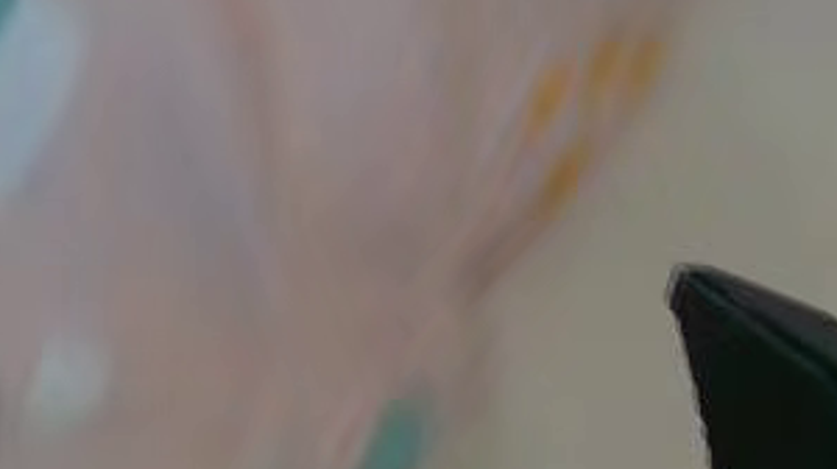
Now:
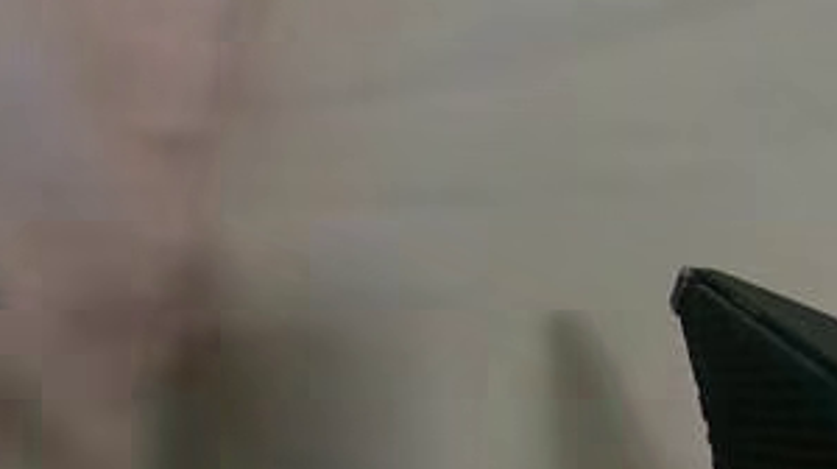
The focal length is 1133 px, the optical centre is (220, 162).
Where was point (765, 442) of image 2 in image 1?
on the gripper
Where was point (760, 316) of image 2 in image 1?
on the gripper
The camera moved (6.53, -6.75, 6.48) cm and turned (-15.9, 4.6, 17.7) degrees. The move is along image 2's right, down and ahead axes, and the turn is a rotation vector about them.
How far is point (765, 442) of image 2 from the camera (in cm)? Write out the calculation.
In image 1: it moves with the camera, so can't triangulate
Depth by eye ≈ 9.4 cm
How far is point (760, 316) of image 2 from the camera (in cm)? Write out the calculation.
In image 1: it moves with the camera, so can't triangulate
Depth by eye ≈ 9.8 cm
